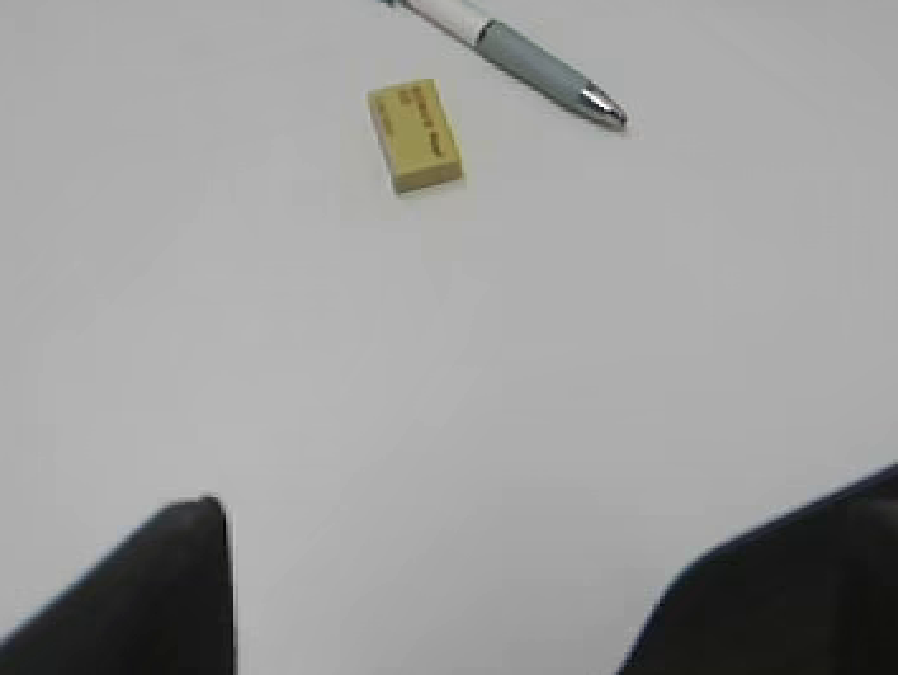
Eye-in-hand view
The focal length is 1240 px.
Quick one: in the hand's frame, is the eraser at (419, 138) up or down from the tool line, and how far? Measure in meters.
0.03 down
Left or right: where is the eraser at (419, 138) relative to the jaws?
left
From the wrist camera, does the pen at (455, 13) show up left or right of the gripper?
left
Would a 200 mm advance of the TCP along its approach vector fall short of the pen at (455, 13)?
yep
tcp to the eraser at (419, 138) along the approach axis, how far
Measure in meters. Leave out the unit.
0.27
